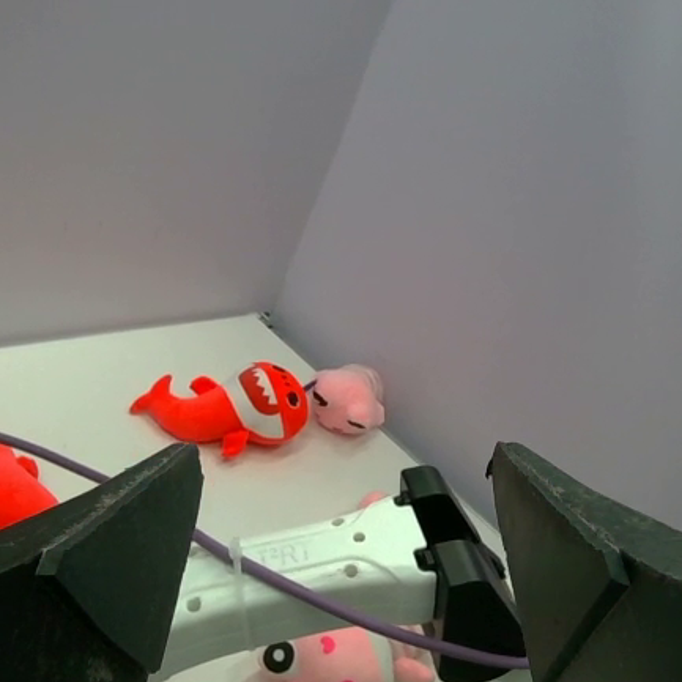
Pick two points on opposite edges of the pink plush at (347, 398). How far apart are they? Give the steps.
True span ≈ 10.1 cm
Edge pixels: (345, 366), (350, 434)
Span in pixels = √((350 − 345)² + (434 − 366)²) = 68 px
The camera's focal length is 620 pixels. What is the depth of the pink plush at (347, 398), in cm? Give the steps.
Distance from the camera = focal length × true span / span in pixels = 620 × 10.1 / 68 = 92.1 cm
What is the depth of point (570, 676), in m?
0.10
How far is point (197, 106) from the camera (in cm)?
78.5
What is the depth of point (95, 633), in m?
0.09
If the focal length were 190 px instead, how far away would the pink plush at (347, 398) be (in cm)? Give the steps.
Distance from the camera = focal length × true span / span in pixels = 190 × 10.1 / 68 = 28.2 cm
